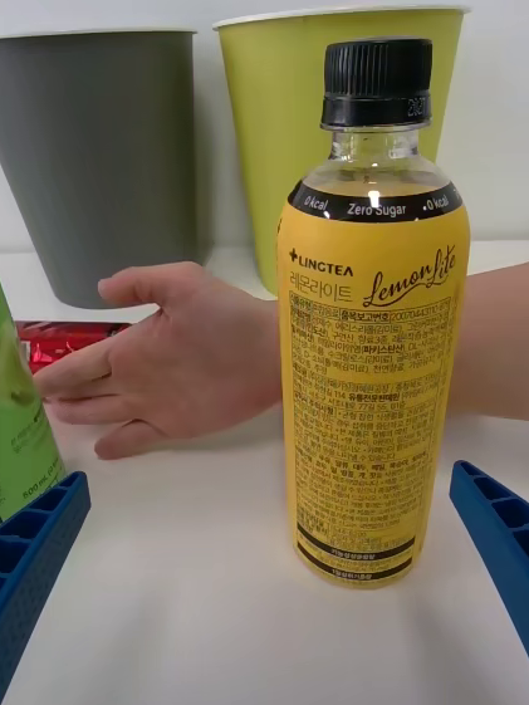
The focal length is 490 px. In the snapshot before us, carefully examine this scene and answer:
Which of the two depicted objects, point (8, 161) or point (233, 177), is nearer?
point (8, 161)

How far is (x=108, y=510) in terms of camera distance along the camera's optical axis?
0.268m

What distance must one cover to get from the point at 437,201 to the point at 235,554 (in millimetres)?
186

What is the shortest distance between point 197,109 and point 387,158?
0.433m

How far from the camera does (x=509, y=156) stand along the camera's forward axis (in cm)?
52.5

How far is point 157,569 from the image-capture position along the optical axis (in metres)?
0.236

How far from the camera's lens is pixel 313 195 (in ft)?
0.467

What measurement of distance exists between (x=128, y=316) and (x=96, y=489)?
21.4 centimetres

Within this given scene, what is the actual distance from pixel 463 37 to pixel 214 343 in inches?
16.98

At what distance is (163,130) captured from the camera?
0.414m

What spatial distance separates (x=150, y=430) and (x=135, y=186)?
0.763 feet

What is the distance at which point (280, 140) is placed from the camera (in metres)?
0.380

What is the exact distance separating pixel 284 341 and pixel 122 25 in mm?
457

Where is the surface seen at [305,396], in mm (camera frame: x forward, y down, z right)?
(171, 15, 14)

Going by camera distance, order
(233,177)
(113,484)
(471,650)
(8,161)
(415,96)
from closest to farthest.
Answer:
1. (415,96)
2. (471,650)
3. (113,484)
4. (8,161)
5. (233,177)

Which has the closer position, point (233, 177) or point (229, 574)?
point (229, 574)

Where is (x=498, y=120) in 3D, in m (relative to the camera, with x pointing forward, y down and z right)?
(0.504, -0.245, 0.246)

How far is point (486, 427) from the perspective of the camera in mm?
304

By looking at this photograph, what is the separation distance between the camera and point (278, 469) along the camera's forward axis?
11.27 inches

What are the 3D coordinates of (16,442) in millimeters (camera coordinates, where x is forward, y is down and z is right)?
(227, 41, -113)

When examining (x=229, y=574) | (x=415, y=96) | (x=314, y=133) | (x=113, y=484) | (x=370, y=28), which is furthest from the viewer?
(x=314, y=133)

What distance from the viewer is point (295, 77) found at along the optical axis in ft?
1.130

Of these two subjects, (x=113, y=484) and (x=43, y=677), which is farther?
(x=113, y=484)
